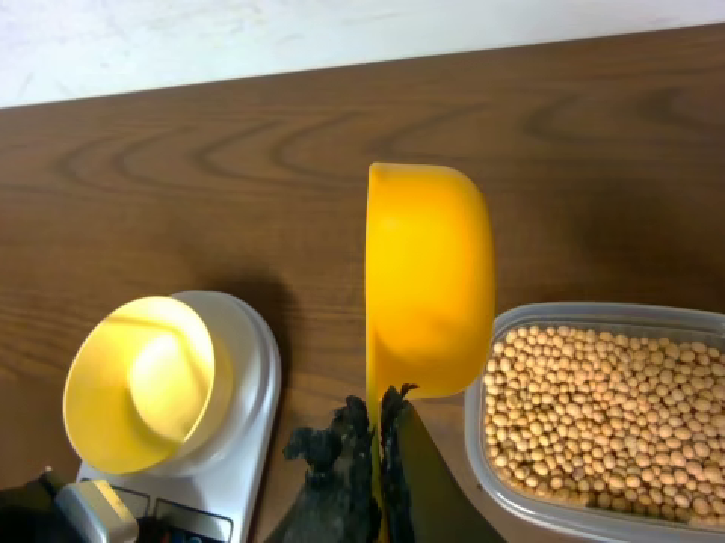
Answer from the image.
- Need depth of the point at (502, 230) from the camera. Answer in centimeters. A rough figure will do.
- In camera coordinates, the point at (502, 230) has a depth of 39 cm.
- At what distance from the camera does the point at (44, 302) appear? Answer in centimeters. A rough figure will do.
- Measured from the camera, the point at (44, 302) is 49 cm away.
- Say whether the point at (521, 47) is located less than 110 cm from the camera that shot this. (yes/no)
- Yes
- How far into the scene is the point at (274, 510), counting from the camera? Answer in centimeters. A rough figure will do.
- From where the picture was taken, the point at (274, 510) is about 35 cm away.
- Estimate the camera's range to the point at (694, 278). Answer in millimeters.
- The z-distance from the camera to the point at (694, 278) is 336 mm.
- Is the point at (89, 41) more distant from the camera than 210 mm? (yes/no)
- Yes
